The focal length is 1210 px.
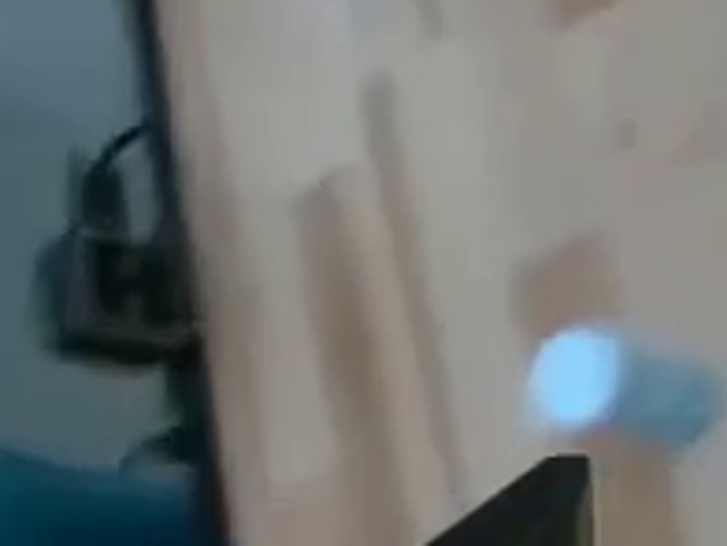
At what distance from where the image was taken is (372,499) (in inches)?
17.10

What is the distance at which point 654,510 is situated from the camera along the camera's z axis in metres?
0.356

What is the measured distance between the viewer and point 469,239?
0.430m

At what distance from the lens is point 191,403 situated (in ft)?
1.669

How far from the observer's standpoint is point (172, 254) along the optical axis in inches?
20.51

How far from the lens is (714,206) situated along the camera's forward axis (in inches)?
14.35

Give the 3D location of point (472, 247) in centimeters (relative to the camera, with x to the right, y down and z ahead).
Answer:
(3.9, -0.9, 42.8)

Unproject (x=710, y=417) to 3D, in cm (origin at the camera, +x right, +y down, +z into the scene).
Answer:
(10.3, 4.4, 34.9)

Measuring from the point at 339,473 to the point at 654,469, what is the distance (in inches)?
5.15

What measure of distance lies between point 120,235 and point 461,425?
0.168 m

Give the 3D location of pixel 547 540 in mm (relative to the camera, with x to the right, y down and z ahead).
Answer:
(13, 19, 84)

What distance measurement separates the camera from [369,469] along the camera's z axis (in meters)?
0.439

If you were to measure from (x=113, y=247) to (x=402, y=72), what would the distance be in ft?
0.423

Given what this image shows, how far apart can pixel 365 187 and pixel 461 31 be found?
69 mm

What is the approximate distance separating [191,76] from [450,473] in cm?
23.3

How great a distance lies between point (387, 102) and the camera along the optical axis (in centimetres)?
47.3

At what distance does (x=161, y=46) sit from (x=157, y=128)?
0.131 ft

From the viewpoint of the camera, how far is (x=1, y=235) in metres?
2.322
